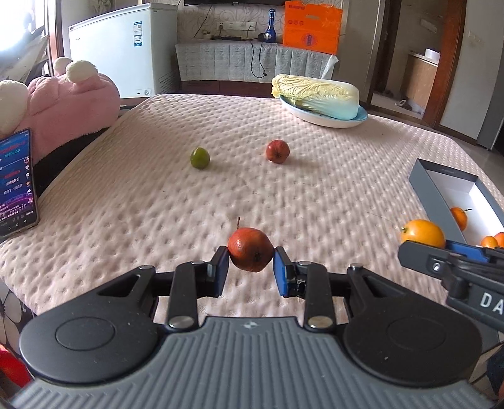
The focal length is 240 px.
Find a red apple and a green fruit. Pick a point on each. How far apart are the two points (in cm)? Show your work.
Red apple: at (250, 249), depth: about 14.2 cm
Green fruit: at (199, 158), depth: about 30.0 cm
Offset across the image: about 10.7 cm
Depth offset = 30.0 - 14.2 = 15.8 cm
Total distance = sqrt(offset across the image^2 + depth offset^2) = sqrt(10.7^2 + 15.8^2) = 19.1 cm
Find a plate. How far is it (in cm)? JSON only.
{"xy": [323, 119], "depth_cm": 41.3}
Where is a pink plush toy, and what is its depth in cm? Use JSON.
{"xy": [69, 101], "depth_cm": 28.1}
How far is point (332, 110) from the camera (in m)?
0.450
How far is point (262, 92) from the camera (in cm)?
169.6
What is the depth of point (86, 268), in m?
0.176
